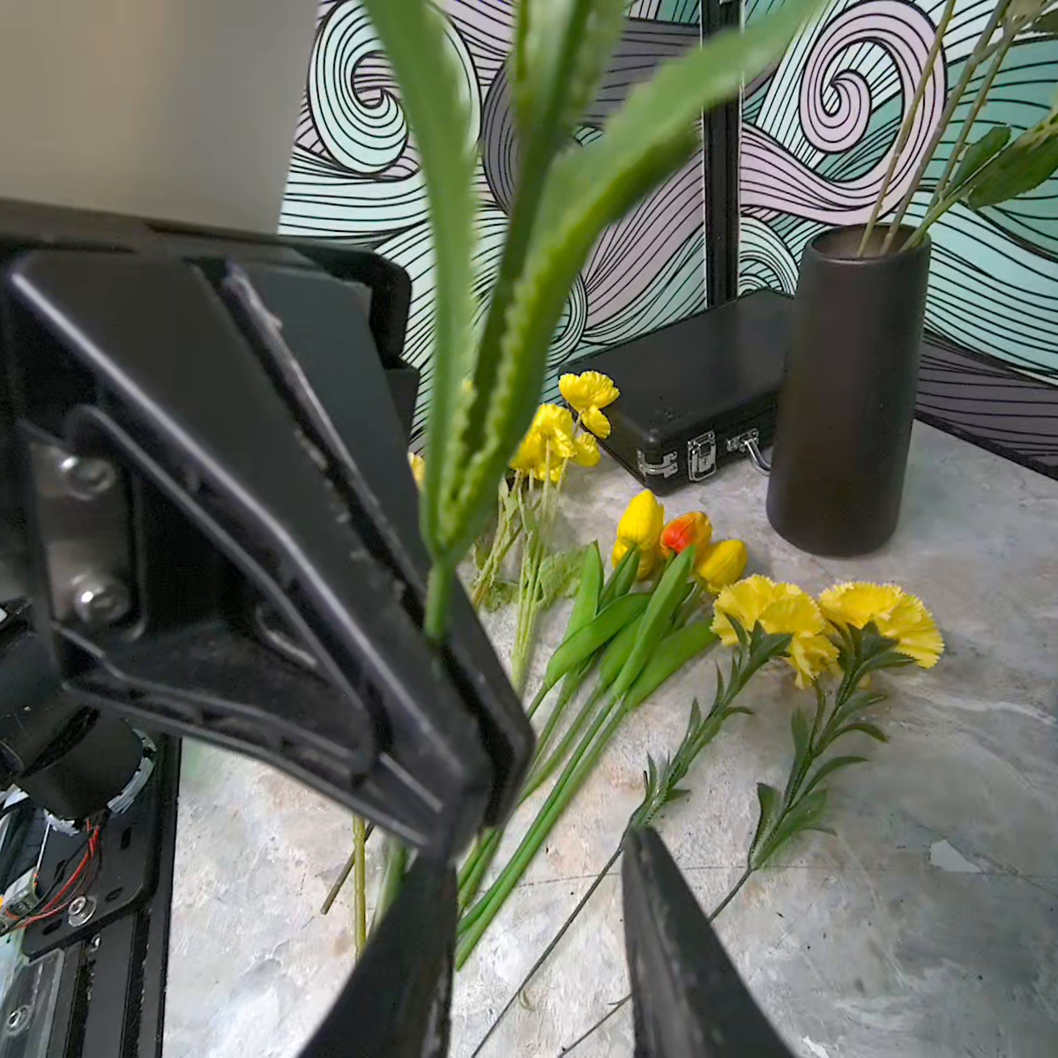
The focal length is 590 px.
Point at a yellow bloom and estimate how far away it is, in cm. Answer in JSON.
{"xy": [856, 604], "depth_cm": 37.9}
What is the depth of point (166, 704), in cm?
8.7
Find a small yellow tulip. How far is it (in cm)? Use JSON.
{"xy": [715, 560], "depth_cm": 45.7}
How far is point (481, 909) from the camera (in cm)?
32.2
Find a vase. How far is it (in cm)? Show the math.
Location: (856, 328)
Edges: (826, 556), (866, 257)
Size in the image = sqrt((866 - 826)^2 + (556 - 257)^2) = 302 px
Real size ≈ 20.8 cm
Depth = focal length * real size / size in the image = 590 * 20.8 / 302 = 40.6 cm
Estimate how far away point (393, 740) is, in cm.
6.6
